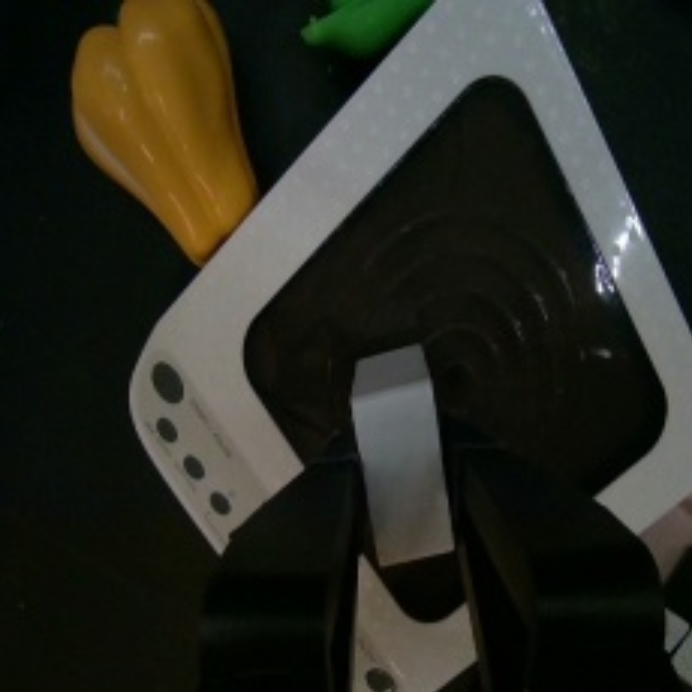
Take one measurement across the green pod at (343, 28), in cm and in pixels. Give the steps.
Real span ≈ 3.6 cm
Edge pixels: (305, 28), (407, 28)
Span in pixels = 407 − 305 = 102 px
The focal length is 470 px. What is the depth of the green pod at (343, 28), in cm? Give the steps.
Depth = focal length × real span ÷ span in pixels = 470 × 3.6 ÷ 102 = 16.6 cm
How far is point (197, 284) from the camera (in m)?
0.186
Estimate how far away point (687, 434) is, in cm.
18.5
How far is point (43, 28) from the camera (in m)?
0.183
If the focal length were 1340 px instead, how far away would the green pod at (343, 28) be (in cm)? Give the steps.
Depth = focal length × real span ÷ span in pixels = 1340 × 3.6 ÷ 102 = 47.3 cm
